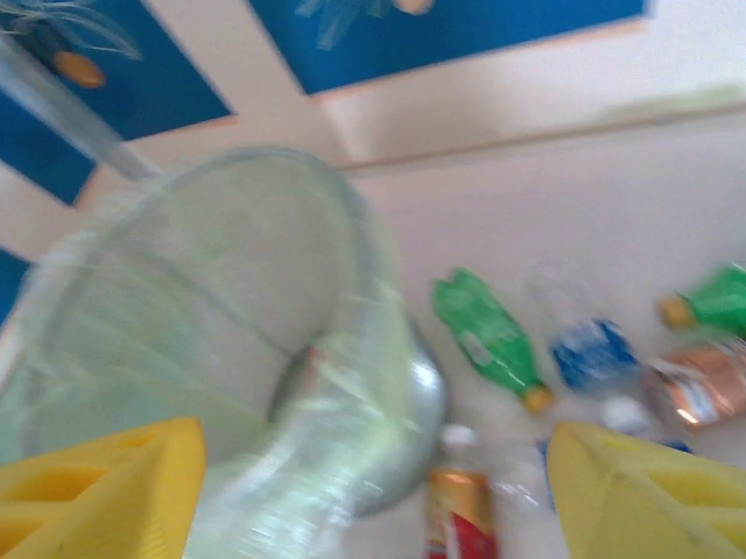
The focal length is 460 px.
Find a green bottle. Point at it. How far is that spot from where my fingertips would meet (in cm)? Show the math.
Where the fingertips would meet: at (377, 443), depth ≈ 9.4 cm
Green bottle: at (491, 338), depth ≈ 43.5 cm
Forward = object depth − fingertip depth = 43.5 − 9.4 = 34.1 cm
Right of the fingertips ≈ 11.3 cm
Down from the fingertips ≈ 2.2 cm
Straight-line distance = √(forward² + right² + down²) = √(34.1² + 11.3² + 2.2²) = 36.0 cm
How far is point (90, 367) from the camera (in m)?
0.355
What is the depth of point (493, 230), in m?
0.562
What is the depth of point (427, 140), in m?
0.667
